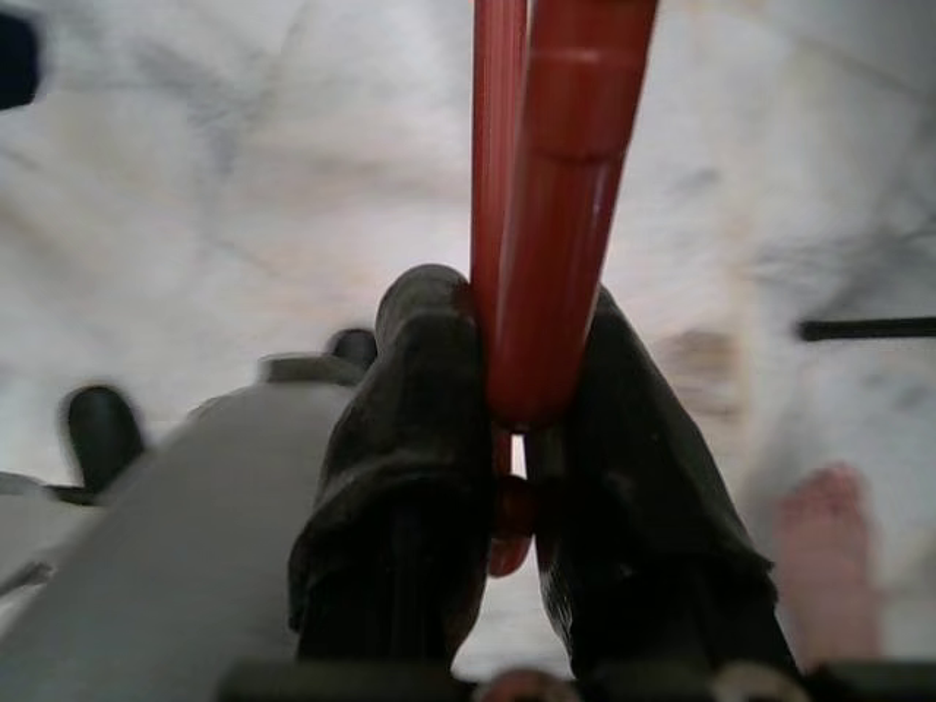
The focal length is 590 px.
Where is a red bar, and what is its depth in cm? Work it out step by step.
Location: (590, 44)
Endpoints: (510, 200), (610, 218)
Apparent span = √((610 − 510)² + (218 − 200)²) = 102 px
Actual span ≈ 1.0 cm
Distance = focal length × actual span / apparent span = 590 × 1.0 / 102 = 5.8 cm
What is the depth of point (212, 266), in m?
0.588
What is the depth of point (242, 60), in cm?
56.7
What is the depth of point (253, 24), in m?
0.564
